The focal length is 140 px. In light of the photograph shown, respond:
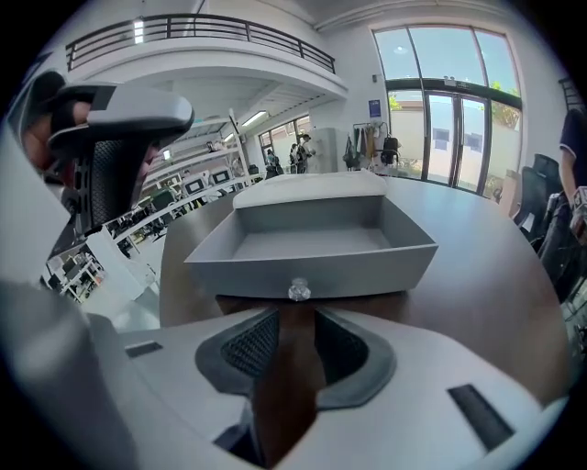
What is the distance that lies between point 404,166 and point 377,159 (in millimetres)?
937

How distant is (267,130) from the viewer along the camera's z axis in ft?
16.945

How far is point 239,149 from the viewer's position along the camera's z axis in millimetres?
1666

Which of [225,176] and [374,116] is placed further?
[374,116]

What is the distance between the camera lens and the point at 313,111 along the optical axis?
359.6cm

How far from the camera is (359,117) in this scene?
2921 mm

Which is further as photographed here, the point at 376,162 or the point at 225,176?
the point at 376,162

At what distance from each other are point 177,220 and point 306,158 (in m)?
4.027

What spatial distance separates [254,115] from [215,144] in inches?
95.60

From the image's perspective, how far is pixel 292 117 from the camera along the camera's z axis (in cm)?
418.9

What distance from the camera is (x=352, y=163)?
11.735 feet

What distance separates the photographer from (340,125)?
3.375m

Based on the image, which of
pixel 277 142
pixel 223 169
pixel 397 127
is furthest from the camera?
pixel 277 142

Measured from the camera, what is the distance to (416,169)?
2.880 metres

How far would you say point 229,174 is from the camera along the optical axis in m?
1.885

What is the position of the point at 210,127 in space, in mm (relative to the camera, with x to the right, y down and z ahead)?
(-1266, -1584, 1497)

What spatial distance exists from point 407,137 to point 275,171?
3.971m

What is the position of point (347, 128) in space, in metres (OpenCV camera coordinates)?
(1.454, -3.162, 3.306)

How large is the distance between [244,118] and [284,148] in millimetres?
2303

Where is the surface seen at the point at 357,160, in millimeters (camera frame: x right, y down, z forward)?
(1678, -2128, 3414)

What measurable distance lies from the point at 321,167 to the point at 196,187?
373.0cm

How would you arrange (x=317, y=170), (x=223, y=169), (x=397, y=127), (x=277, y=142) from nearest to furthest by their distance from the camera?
1. (x=223, y=169)
2. (x=397, y=127)
3. (x=317, y=170)
4. (x=277, y=142)

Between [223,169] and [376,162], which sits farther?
[376,162]
